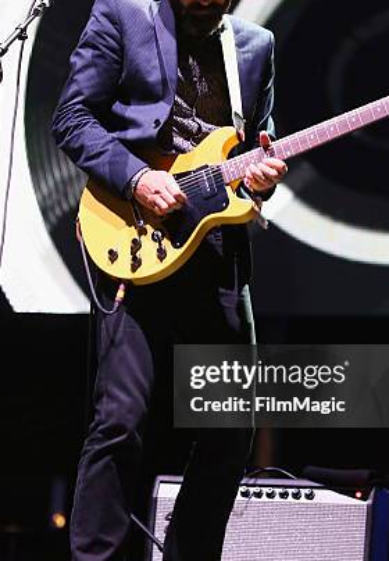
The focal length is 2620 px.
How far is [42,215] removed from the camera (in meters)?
9.58

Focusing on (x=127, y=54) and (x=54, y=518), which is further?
(x=54, y=518)

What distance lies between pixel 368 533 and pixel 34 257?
228 cm

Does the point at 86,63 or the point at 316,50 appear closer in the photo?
the point at 86,63

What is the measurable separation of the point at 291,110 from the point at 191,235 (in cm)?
340

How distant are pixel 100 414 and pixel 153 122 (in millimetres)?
755

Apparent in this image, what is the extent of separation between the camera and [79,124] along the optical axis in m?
6.38

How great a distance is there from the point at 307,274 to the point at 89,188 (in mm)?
2932

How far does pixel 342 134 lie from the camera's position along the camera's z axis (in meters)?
6.94

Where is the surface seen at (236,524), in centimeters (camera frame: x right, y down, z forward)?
(13, 72, 779)

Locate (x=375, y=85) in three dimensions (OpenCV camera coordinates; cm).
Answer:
(65, -70, 945)

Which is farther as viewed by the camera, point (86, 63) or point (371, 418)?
point (371, 418)

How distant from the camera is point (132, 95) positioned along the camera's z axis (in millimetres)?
6426

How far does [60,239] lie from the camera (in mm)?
9521

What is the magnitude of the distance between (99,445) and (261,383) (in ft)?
10.4

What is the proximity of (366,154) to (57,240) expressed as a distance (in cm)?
116

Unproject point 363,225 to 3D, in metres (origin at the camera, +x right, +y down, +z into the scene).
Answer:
(0.60, -0.20, 9.33)

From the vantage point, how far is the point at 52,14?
32.0 feet

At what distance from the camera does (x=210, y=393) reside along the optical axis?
8.05 m

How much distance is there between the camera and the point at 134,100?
253 inches

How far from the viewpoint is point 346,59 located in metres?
9.51
